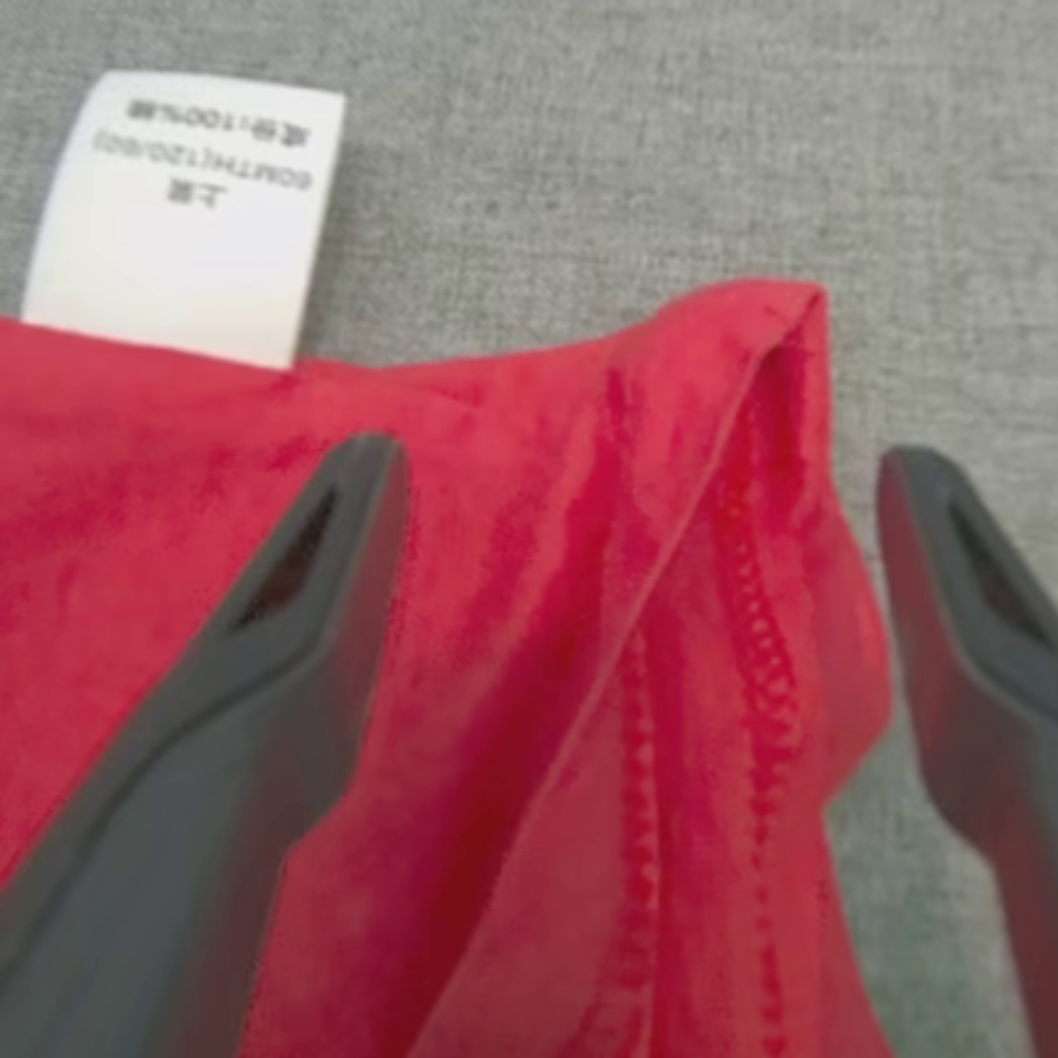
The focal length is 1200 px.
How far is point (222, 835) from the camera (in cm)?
7.0
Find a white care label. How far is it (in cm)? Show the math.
Position in the image: (195, 168)
Edges: (159, 344), (208, 76)
Apparent size = sqrt((208 - 159)^2 + (344 - 76)^2) = 272 px
Real size: about 3.0 cm
Distance from the camera = focal length * real size / apparent size = 1200 * 3.0 / 272 = 13.2 cm
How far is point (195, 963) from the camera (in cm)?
6.5
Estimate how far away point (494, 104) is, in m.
0.147
